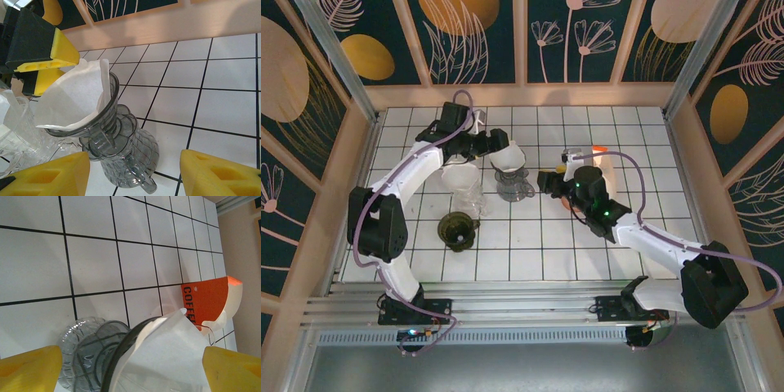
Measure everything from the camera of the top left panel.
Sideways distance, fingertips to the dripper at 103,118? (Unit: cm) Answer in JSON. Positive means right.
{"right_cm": -2.9}

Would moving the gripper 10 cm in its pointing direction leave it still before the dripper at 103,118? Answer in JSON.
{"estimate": false}

